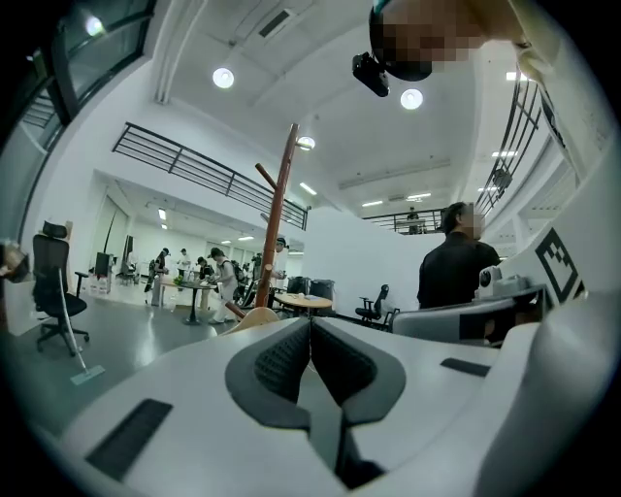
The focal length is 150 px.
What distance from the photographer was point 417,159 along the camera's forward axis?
4.82 m

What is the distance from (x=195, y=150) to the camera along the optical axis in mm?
2971

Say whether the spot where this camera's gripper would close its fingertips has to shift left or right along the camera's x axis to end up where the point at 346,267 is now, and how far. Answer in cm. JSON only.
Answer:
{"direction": "right", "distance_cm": 116.5}

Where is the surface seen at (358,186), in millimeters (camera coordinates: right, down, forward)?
(2594, -3240, 7264)

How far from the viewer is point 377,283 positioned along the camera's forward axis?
12.801 ft

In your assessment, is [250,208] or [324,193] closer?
[250,208]

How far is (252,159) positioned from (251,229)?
2.48 m

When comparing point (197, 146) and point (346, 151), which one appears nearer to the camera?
point (197, 146)

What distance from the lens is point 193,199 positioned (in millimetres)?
2970

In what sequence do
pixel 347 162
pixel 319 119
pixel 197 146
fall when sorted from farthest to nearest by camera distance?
pixel 347 162 → pixel 319 119 → pixel 197 146

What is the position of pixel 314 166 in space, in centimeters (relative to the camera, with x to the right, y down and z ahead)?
(23.6, -372.5, 621.5)

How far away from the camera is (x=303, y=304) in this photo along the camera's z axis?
231.7 cm

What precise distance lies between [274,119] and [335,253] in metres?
5.17

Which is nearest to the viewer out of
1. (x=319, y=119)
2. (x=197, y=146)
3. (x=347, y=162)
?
(x=197, y=146)

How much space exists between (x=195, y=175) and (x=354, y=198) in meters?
7.74

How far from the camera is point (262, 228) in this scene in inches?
181.52

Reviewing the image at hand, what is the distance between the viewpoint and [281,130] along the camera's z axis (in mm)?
4518

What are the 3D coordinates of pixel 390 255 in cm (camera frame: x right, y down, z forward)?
(233.2, 23.6, 392.0)

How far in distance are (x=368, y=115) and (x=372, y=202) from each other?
16.999 ft

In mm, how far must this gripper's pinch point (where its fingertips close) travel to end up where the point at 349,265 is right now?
4581

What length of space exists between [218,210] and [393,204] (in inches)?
353.64

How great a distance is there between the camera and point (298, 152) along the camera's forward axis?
5.45 m

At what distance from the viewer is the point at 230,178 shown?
3770 mm

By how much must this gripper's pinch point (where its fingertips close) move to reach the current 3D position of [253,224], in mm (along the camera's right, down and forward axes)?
(-1727, -759, 4207)

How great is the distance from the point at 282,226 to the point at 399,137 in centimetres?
546.2

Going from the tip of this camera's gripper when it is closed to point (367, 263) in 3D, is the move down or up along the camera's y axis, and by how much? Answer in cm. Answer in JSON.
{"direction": "down", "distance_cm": 42.4}

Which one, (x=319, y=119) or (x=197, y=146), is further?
(x=319, y=119)
